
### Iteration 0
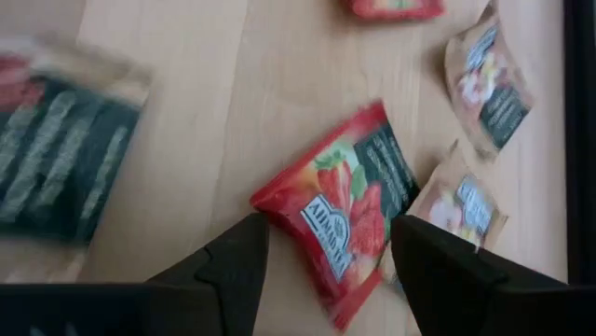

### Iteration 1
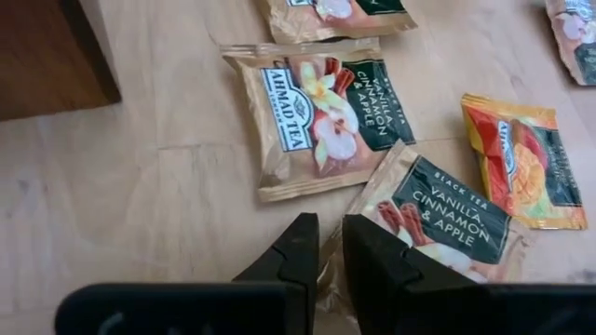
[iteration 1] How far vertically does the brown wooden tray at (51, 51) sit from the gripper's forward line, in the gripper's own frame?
Approximately 5.7 cm up.
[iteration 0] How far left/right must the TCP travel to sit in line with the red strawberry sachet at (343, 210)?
0.6 cm to the right, approximately.
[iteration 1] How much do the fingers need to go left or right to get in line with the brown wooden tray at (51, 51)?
About 7.3 cm to the left.
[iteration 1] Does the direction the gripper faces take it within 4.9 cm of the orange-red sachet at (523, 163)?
no
